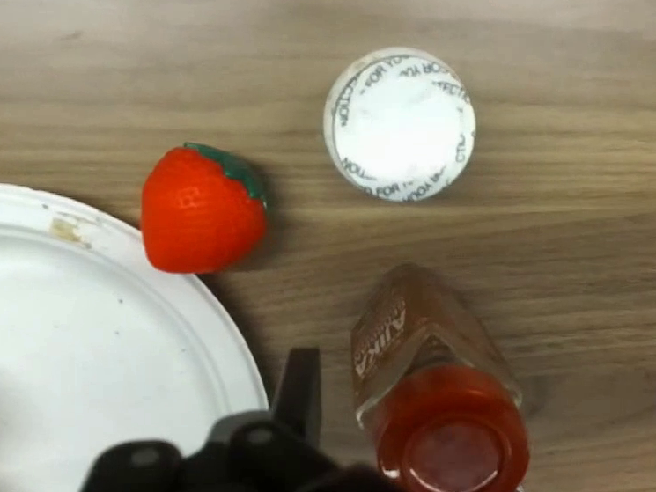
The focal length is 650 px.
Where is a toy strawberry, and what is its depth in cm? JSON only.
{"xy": [204, 194], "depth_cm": 22.3}
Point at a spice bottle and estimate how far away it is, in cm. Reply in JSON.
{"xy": [438, 394], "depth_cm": 17.6}
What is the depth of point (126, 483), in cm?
10.0
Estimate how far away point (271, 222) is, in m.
0.268
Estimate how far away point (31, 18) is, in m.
0.242
